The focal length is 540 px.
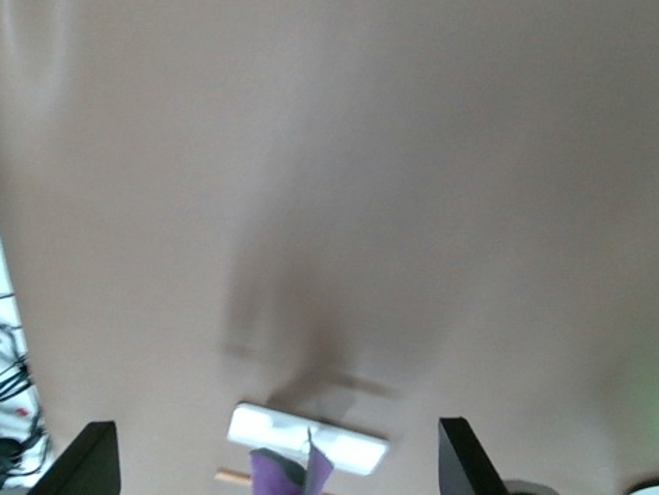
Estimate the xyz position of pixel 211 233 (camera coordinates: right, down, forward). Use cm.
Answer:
(-13.1, -1.6, 59.7)

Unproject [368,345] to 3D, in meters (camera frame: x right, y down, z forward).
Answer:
(0.048, 0.122, 0.684)

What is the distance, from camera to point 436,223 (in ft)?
1.795

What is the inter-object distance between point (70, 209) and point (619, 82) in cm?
55.8

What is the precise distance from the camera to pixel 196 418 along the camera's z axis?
2.794ft

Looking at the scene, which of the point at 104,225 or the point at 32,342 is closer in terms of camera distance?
the point at 104,225

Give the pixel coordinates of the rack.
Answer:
(306, 441)

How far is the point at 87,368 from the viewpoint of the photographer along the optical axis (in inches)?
31.62

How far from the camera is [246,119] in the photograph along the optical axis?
1.640 ft

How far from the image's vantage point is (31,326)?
2.475ft

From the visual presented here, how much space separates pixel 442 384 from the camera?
710mm

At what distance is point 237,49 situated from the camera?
45.7cm

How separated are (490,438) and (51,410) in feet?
2.302

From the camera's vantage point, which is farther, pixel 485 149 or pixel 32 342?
pixel 32 342

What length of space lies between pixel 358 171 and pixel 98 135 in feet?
0.857

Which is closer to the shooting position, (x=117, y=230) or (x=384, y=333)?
(x=117, y=230)

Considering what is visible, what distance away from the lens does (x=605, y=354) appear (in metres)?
0.635

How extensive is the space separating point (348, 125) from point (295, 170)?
0.239ft
